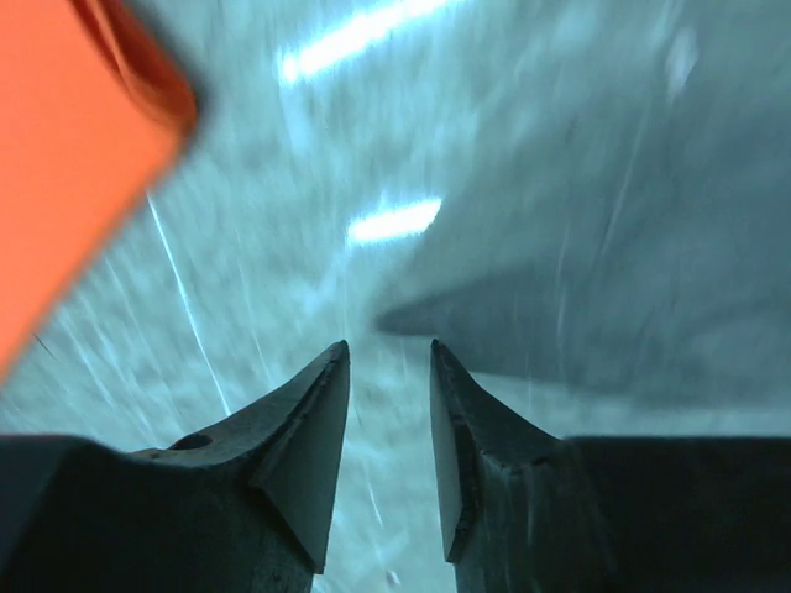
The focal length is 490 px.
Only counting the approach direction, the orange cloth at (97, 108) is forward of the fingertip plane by 6.1 centimetres.
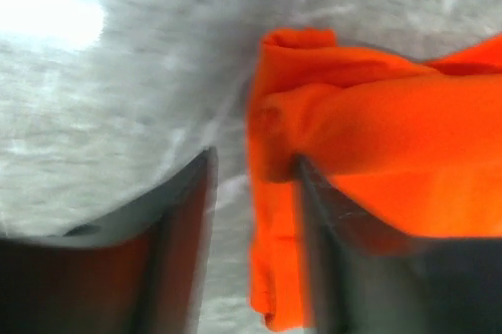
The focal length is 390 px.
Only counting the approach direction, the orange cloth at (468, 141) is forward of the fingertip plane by 3.1 centimetres.
